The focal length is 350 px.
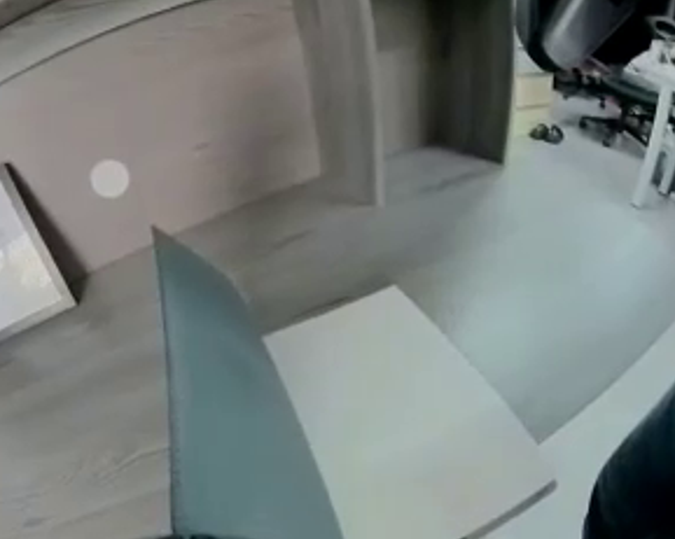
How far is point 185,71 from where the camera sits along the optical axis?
0.40m

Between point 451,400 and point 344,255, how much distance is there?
204 mm

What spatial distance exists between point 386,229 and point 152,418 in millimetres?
344

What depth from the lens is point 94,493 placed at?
0.19 meters

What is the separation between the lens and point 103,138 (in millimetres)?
376

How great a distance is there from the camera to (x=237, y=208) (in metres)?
0.53

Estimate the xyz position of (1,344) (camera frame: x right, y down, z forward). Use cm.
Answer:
(-43.8, 7.6, 31.8)

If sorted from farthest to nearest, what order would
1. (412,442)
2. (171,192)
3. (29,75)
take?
(171,192)
(29,75)
(412,442)

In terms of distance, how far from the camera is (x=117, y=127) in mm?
381

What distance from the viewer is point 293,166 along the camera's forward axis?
1.832 feet

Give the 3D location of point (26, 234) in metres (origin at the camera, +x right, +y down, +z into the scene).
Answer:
(-0.362, -0.069, 0.325)

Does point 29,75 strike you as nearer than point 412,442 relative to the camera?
No

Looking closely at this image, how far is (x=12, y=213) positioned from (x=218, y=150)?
11.18 inches

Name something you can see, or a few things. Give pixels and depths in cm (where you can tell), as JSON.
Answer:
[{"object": "white page", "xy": [402, 430], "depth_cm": 24.9}, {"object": "cover", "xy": [239, 416]}]

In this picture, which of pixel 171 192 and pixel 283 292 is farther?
pixel 171 192

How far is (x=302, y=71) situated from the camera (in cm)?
49.4

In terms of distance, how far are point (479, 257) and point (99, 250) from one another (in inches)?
19.05

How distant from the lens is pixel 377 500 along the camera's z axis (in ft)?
0.68
